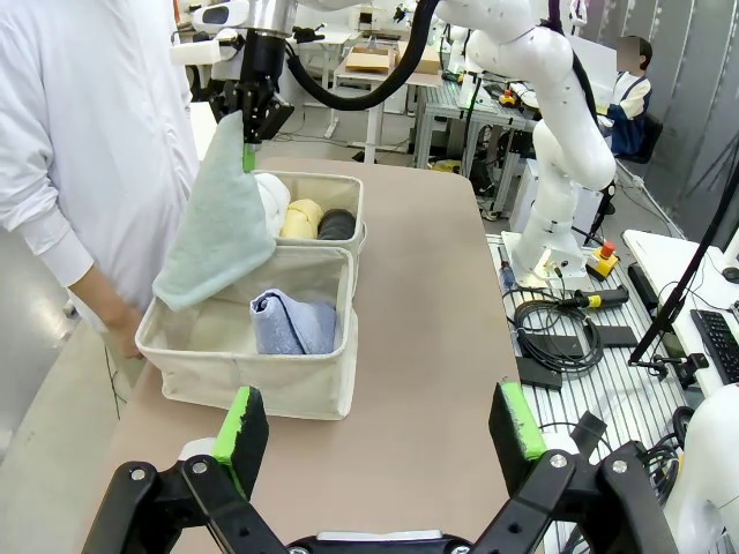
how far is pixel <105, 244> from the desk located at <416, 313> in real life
56.9 cm
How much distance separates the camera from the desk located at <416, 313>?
72.8 cm
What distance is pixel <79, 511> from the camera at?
105.9 cm
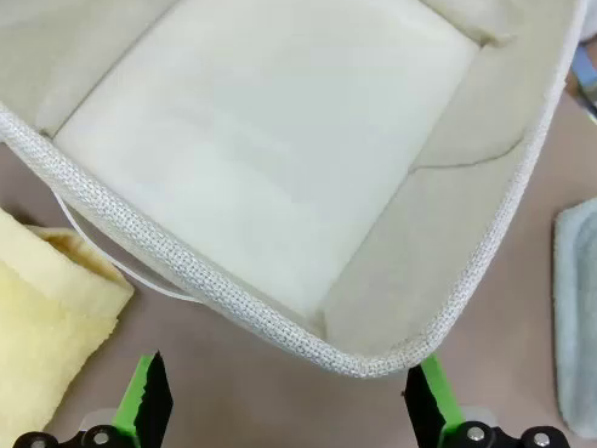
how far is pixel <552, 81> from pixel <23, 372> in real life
26.5 cm
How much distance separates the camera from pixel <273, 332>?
11.9 cm
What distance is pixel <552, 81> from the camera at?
15.6 cm
